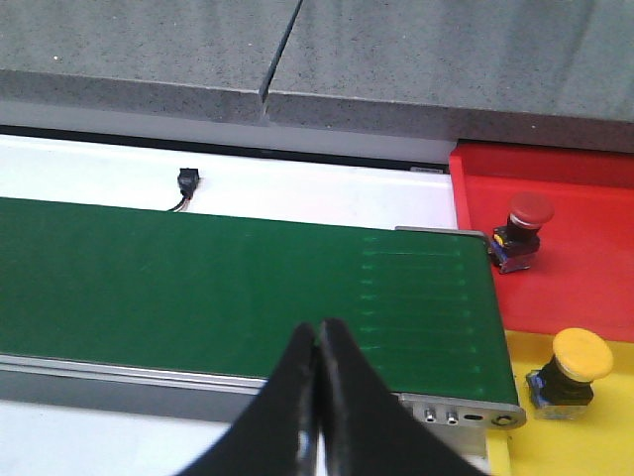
If I push the red tray at column 578, row 285 from its right side, will it move toward the centre or away from the centre of the photo? toward the centre
Is a small rightward camera yaw a good way to centre the red tray at column 578, row 285? yes
Using the usual image convention with the origin at the top-left corner, which has a greater row index: the yellow cap at column 584, row 357 or the red button at column 531, row 207? the yellow cap
If someone blew on the yellow tray at column 590, row 445 from the side facing the middle of the photo, which way would it drift in the image, left or right? right
